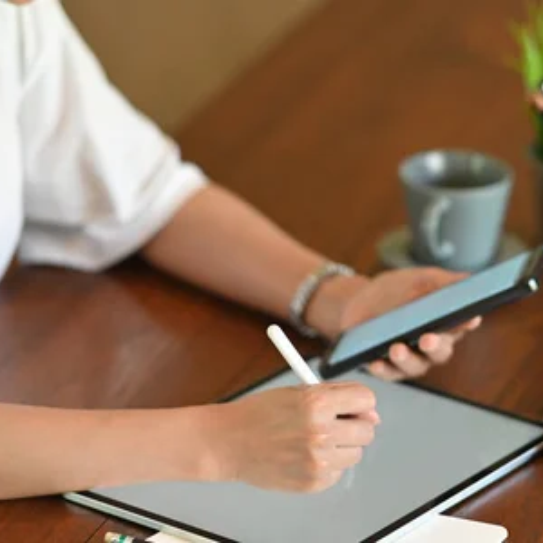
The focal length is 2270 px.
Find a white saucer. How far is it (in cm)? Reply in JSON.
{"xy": [404, 257], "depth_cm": 146.9}
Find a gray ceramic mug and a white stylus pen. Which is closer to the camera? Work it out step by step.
Gray ceramic mug: at (455, 207), depth ≈ 143.1 cm
White stylus pen: at (299, 370), depth ≈ 122.6 cm
Comparison: 122.6 < 143.1
Answer: white stylus pen
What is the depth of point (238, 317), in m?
1.433
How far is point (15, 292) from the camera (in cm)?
145.6
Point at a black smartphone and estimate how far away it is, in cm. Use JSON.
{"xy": [437, 312], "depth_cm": 130.0}
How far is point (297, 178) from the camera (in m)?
1.599
